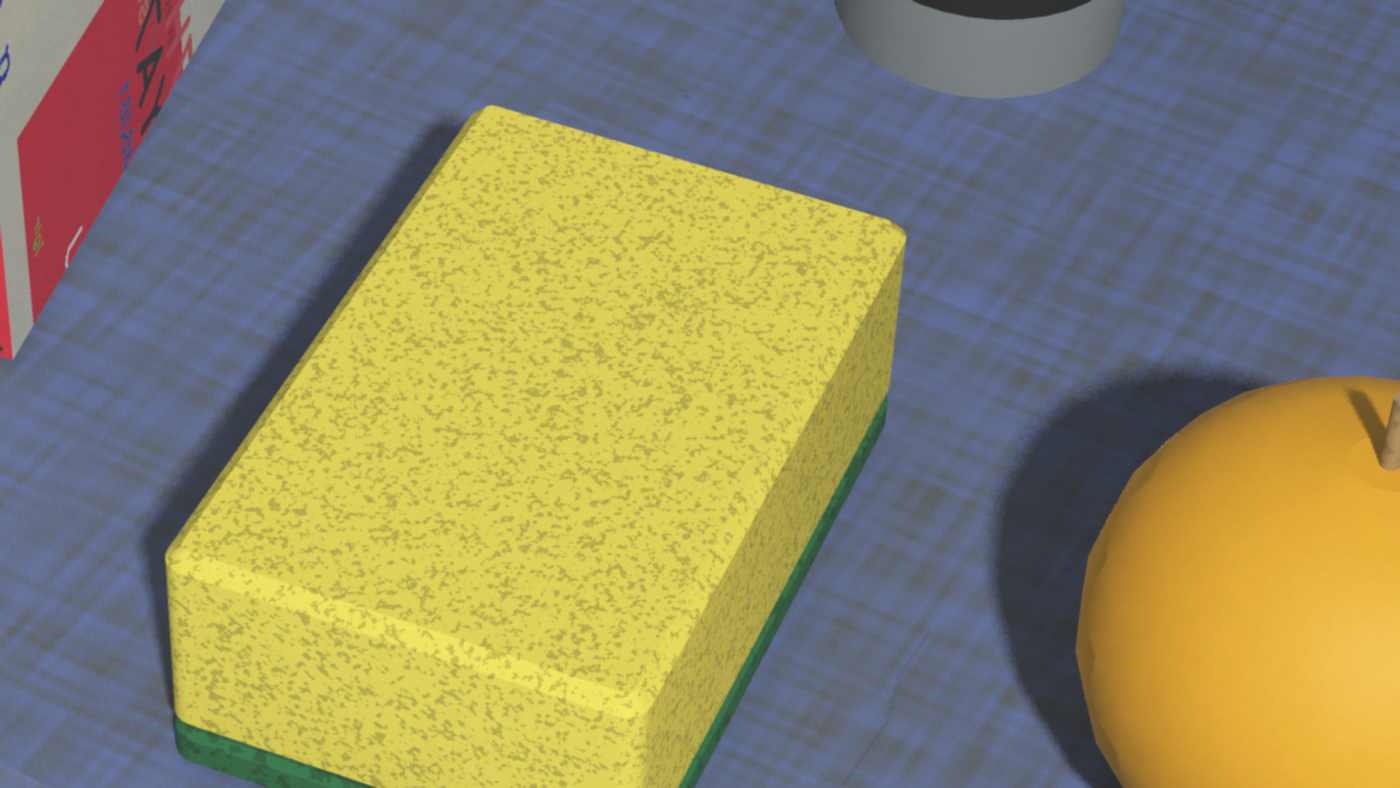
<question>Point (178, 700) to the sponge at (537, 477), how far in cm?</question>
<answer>5.2</answer>
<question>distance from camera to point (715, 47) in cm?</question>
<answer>60.0</answer>
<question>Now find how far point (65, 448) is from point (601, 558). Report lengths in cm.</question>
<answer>9.6</answer>
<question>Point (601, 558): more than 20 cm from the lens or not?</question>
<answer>yes</answer>
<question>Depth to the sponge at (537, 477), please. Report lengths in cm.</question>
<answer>47.9</answer>
